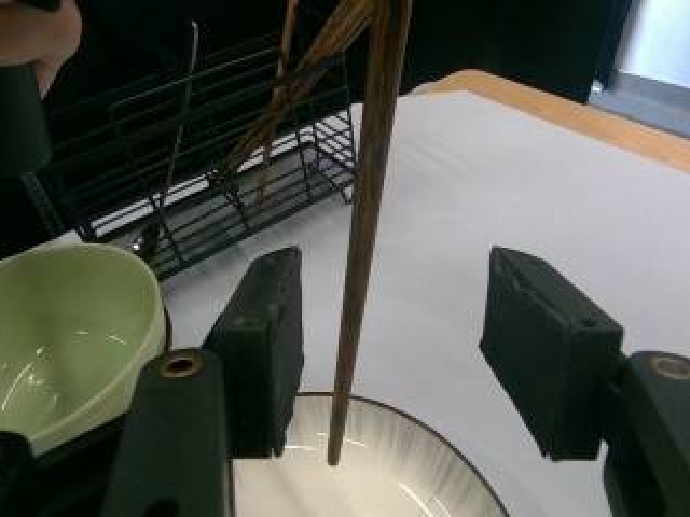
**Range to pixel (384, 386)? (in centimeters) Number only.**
27.2

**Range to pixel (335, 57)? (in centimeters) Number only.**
31.2

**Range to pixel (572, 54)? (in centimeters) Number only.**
128.7

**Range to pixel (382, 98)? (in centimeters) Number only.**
8.3

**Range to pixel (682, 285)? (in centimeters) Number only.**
29.0

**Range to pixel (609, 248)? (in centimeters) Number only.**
32.1

